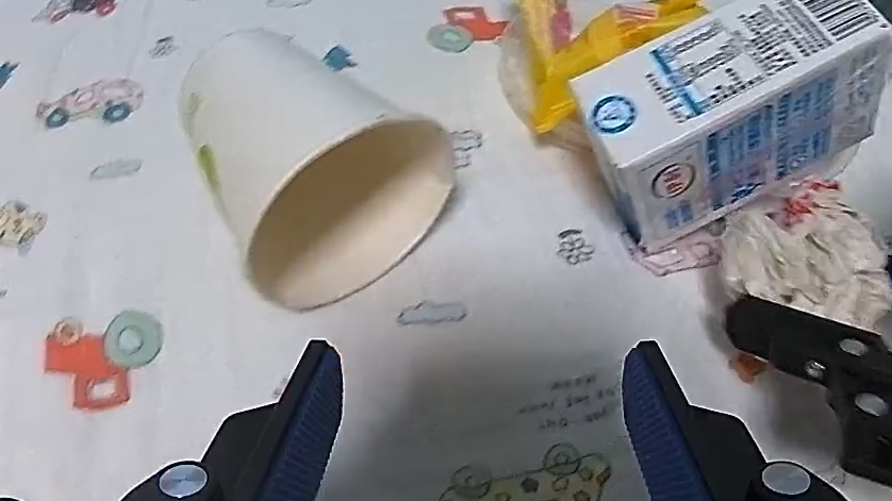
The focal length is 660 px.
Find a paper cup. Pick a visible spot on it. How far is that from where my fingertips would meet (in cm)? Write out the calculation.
Where the fingertips would meet: pixel (475, 362), depth ≈ 13.1 cm
Paper cup: pixel (328, 184), depth ≈ 20.2 cm
Ahead = object depth - fingertip depth = 20.2 - 13.1 = 7.1 cm
Right of the fingertips ≈ -4.6 cm
Down from the fingertips ≈ -3.7 cm
Straight-line distance = √(ahead² + right² + down²) = √(7.1² + (-4.6)² + (-3.7)²) = 9.2 cm
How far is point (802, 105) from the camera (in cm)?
19.4
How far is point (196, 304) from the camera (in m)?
0.206
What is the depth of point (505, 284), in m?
0.225
